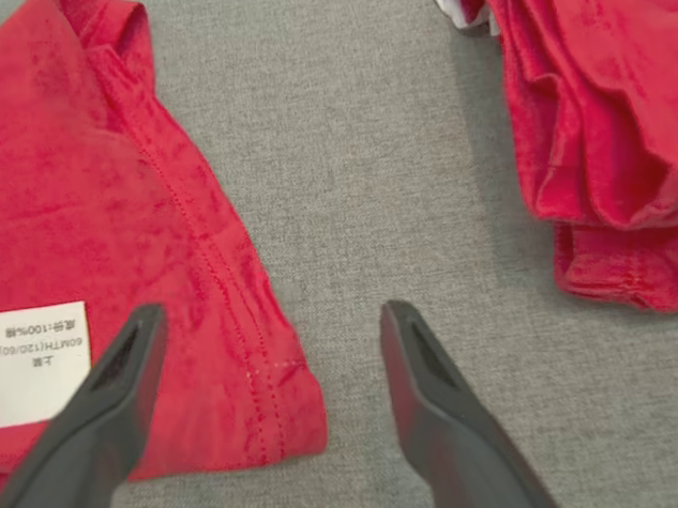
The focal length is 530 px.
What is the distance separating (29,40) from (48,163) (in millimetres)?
49

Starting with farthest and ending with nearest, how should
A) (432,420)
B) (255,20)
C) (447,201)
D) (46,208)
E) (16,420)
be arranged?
(255,20)
(447,201)
(46,208)
(16,420)
(432,420)

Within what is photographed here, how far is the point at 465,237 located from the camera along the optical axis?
16.6 centimetres

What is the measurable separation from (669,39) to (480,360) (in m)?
0.093

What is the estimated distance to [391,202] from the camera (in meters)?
0.172

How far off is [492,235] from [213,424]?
9.8 centimetres

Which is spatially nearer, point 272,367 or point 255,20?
point 272,367

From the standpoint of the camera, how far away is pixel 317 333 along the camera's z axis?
0.152m

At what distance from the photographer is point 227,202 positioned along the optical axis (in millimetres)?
172

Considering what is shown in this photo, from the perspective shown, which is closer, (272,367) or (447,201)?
(272,367)

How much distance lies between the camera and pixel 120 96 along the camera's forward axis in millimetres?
187

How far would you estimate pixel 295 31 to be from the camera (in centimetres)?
21.7

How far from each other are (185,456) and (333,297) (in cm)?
6.1

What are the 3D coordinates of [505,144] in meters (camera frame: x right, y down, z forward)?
(0.053, -0.035, 0.182)

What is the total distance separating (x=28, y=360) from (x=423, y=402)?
0.336ft

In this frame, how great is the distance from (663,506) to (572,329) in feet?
0.152

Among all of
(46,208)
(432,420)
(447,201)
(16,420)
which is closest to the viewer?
(432,420)

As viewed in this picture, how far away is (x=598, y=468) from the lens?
0.137m

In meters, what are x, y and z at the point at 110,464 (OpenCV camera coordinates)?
(-0.033, 0.031, 0.072)

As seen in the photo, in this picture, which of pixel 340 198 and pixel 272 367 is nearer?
pixel 272 367

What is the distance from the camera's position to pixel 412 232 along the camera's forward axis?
0.548 ft

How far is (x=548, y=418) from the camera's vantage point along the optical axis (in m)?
0.142

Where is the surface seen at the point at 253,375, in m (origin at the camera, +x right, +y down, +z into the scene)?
(-0.022, 0.031, 0.131)
